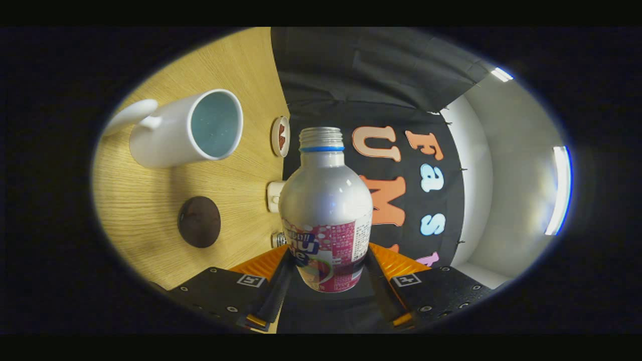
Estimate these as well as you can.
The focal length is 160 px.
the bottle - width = 6.2 cm
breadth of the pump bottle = not in this picture
